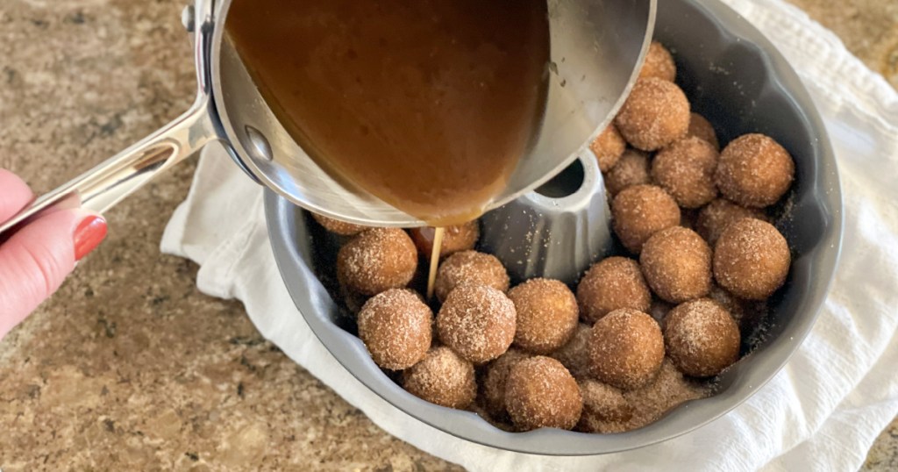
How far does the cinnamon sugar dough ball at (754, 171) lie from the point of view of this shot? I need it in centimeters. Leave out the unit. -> 57.0
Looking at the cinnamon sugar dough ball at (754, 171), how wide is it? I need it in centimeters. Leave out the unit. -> 3.4
